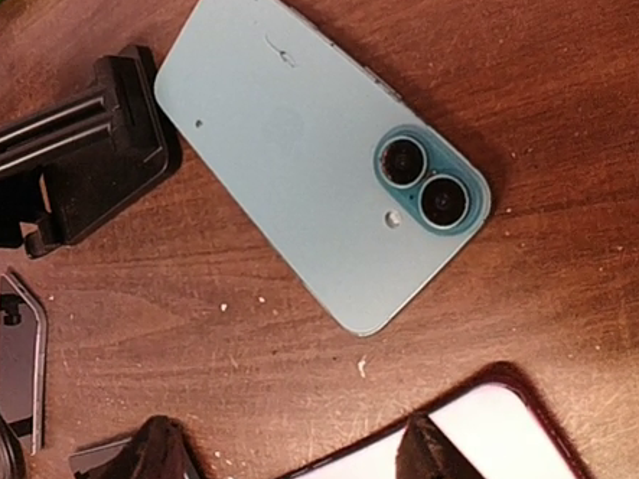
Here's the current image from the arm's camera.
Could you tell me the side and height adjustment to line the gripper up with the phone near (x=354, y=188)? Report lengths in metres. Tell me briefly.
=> Translate 0.02 m right and 0.02 m up.
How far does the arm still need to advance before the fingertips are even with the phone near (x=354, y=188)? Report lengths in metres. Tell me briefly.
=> About 0.08 m along the axis.
